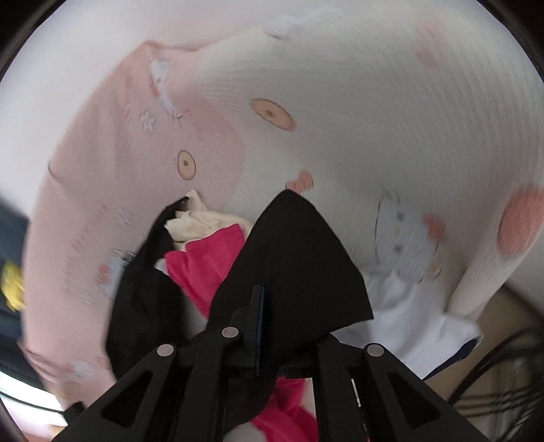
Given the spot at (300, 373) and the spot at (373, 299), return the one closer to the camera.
The spot at (300, 373) is in front.

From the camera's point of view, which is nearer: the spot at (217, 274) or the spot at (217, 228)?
Looks like the spot at (217, 274).

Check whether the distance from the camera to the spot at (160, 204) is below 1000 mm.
Yep.

